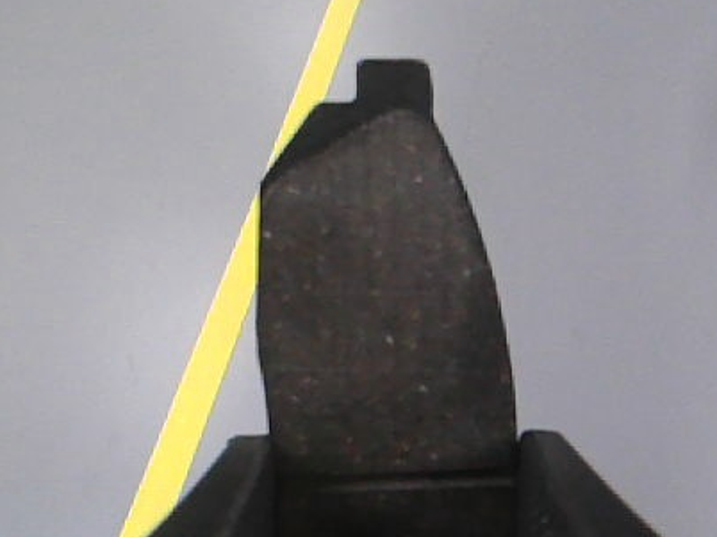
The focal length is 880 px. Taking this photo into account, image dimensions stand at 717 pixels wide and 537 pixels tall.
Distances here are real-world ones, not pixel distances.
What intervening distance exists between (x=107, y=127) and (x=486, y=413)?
4.863 feet

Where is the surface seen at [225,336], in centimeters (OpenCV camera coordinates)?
(-18.9, 9.7, 126.7)

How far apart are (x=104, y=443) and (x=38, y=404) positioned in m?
0.114

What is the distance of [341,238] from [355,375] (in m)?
0.018

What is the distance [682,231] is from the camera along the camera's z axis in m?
1.344

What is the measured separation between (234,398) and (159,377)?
0.113 meters

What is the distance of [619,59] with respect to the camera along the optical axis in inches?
61.65

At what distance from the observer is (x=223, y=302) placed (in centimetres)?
130.2

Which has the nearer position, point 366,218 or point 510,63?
point 366,218

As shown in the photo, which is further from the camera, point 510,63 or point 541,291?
point 510,63

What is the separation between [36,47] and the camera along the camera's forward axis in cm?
163.1

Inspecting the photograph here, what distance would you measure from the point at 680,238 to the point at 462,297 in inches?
51.55

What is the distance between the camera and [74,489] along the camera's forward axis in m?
1.154

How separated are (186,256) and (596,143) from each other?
0.689 metres

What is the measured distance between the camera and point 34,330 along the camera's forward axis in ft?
4.234

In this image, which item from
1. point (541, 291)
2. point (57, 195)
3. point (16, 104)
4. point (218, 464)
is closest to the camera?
point (218, 464)

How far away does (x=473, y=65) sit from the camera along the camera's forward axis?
1.577 m

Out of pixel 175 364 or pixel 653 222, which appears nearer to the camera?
pixel 175 364

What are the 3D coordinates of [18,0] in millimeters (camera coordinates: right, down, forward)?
(-635, -502, 1707)

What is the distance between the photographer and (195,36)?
1.634 metres

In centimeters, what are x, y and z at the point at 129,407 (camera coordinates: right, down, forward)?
(-31.0, 18.9, 121.5)

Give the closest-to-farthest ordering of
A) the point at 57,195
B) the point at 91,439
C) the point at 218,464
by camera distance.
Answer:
1. the point at 218,464
2. the point at 91,439
3. the point at 57,195

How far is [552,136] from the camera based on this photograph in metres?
1.469
